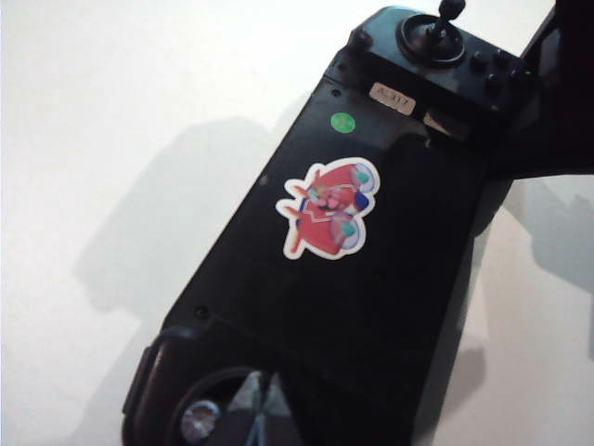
distance camera to the red cartoon sticker (inches) ... 6
